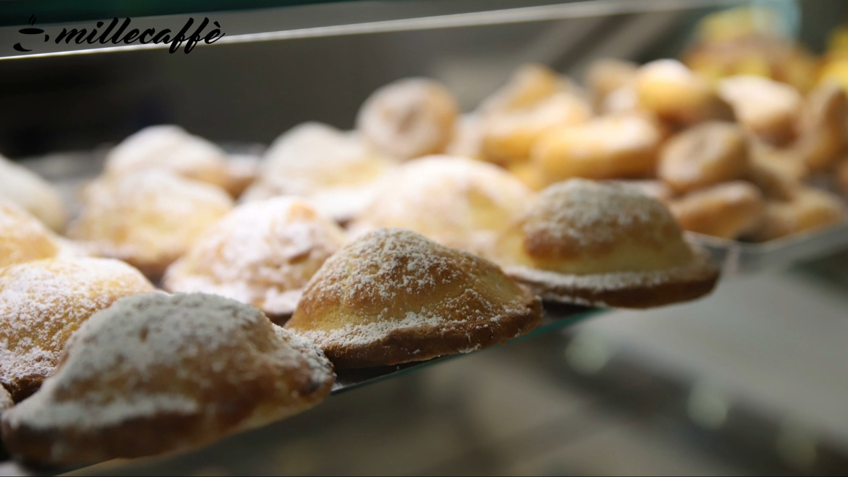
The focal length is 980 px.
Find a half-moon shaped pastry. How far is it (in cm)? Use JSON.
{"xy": [408, 302], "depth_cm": 35.7}
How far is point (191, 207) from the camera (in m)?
0.48
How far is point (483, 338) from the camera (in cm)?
35.4
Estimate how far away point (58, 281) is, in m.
0.36
